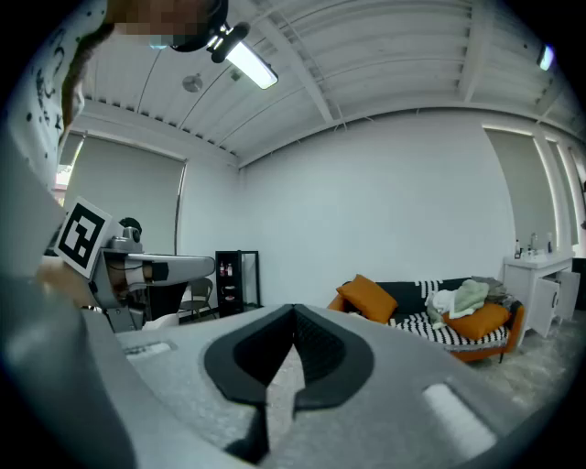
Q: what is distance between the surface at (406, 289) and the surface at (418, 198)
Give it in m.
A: ~0.94 m.
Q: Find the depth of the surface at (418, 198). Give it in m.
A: ~1.13 m.
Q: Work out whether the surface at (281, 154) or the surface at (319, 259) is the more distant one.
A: The surface at (281, 154).
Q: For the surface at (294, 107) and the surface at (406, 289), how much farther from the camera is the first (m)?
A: ~0.32 m.
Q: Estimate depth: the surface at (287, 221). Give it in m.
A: ~1.95 m.
